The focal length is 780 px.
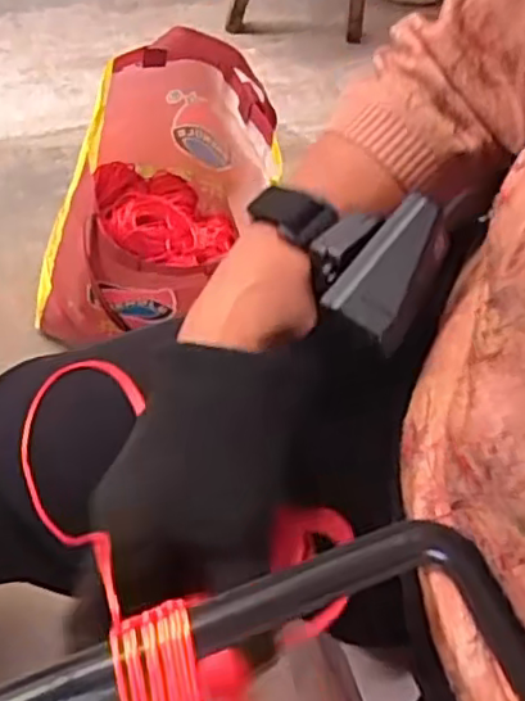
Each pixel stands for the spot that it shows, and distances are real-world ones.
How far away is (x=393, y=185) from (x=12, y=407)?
273mm

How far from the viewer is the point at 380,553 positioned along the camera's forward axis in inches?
12.43

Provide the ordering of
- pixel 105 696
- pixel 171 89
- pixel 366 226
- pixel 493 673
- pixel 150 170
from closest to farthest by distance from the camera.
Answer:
pixel 105 696, pixel 493 673, pixel 366 226, pixel 171 89, pixel 150 170

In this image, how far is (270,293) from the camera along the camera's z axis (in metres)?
0.34

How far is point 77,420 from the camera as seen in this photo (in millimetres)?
452

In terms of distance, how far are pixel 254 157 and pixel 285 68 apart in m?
0.43

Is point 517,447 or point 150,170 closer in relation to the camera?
point 517,447

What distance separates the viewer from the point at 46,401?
46.3cm

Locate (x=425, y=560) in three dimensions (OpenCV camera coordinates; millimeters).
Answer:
(59, 76, 319)

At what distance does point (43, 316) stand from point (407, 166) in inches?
22.77

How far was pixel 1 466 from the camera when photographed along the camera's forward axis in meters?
0.46

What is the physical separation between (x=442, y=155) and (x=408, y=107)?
0.03 metres

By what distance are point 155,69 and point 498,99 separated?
1.480ft

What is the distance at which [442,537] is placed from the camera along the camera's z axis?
1.056 ft

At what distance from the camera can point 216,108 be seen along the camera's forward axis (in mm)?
766

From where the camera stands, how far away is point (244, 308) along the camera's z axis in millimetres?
338

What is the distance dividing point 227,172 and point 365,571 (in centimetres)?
59.5

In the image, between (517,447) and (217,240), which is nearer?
(517,447)

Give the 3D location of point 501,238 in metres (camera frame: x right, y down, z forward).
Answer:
(0.084, -0.041, 0.287)

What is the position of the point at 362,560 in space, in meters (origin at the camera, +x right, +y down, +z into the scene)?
(0.036, 0.075, 0.314)

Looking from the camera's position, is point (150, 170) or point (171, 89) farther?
point (150, 170)

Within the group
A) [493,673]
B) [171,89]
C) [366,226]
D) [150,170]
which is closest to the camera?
[493,673]

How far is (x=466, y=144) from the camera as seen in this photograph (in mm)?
370
